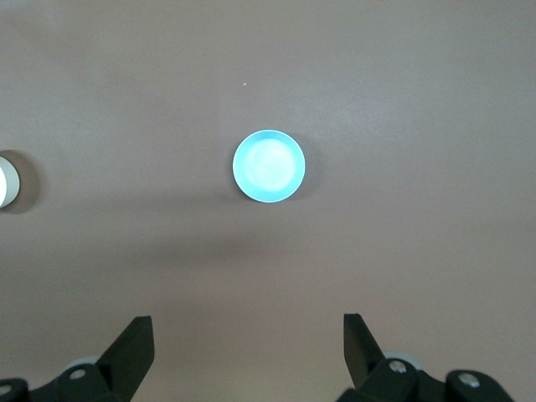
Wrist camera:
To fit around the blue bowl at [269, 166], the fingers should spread 0.122 m.
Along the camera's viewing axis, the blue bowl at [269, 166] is 0.573 m out.
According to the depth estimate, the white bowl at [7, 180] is 0.559 m from the camera.
